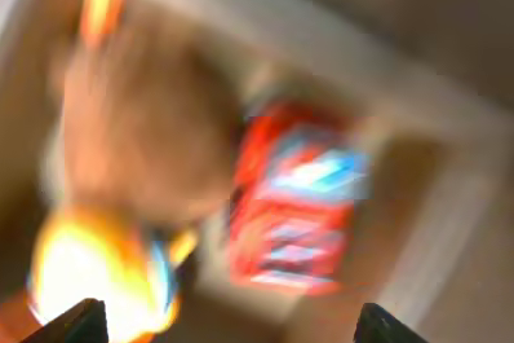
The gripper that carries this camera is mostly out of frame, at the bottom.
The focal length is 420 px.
Is the yellow-orange toy at pixel (96, 268) located at the right of the gripper, in this picture?
=> No.
Where's the red toy at pixel (295, 210) relative to the claw, left or right? Tell me briefly.
=> Right, that's it.
Camera-to-yellow-orange toy at pixel (96, 268) range? A rough figure will do. Tell me briefly.
=> 0.18 meters or so.
What is the forward (approach-axis) distance from the jaw tips to the red toy at pixel (295, 210)? A rough figure will do. Tell me briefly.
=> It's 0.09 meters.
